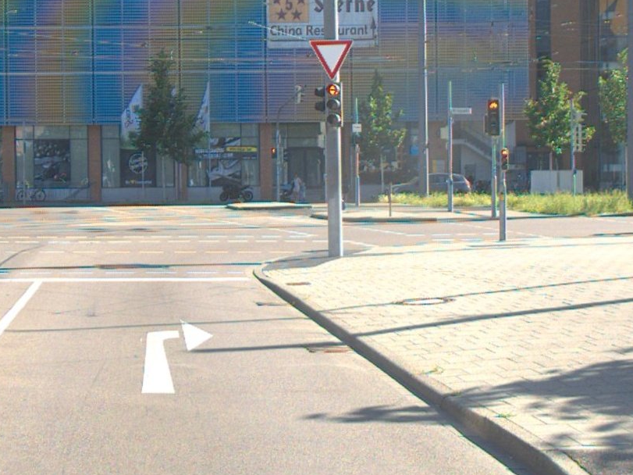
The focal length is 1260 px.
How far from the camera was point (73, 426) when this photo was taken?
324 inches

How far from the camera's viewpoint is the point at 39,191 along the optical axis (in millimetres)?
74832

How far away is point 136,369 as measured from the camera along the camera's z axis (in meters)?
10.7

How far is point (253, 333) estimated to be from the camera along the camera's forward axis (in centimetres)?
1317

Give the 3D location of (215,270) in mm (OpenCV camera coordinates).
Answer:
(-1763, 551, 21910)

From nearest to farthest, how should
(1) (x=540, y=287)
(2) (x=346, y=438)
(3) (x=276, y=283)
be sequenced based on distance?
(2) (x=346, y=438), (1) (x=540, y=287), (3) (x=276, y=283)

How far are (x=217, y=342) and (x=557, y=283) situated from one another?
6018mm

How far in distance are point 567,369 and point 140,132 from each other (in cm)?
6730

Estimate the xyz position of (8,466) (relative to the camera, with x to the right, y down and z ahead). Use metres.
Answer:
(-1.72, 1.22, 6.99)

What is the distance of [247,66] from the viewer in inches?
3079

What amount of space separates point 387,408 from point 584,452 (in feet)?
6.84

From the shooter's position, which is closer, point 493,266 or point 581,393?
point 581,393

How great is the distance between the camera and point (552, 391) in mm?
9133

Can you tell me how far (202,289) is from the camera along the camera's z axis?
1831 cm

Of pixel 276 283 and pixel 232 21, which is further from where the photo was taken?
pixel 232 21

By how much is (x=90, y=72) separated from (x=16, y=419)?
7071 cm

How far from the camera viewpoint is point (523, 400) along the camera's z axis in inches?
350

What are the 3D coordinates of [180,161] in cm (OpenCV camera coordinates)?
(-761, -406, 7026)

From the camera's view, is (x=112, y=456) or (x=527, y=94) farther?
(x=527, y=94)

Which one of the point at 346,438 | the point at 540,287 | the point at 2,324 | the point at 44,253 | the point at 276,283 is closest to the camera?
the point at 346,438

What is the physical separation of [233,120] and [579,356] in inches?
2697

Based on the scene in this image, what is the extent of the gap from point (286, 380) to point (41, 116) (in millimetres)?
69224

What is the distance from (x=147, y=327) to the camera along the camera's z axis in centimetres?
1364
